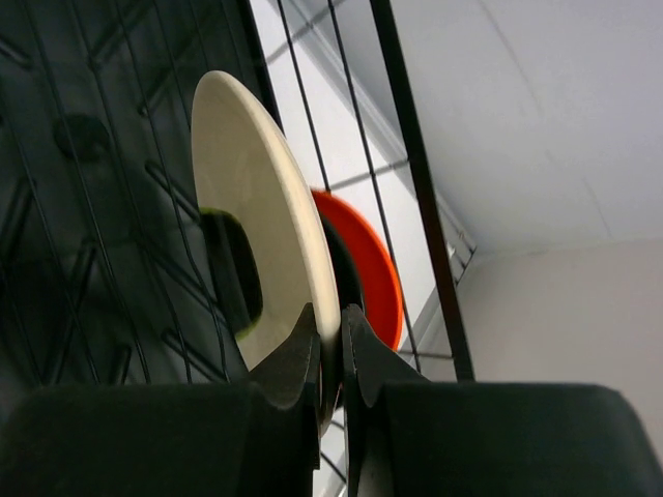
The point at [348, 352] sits 10 cm from the camera.
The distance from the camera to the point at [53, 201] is 28 cm.
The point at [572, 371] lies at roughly 42 cm from the camera.
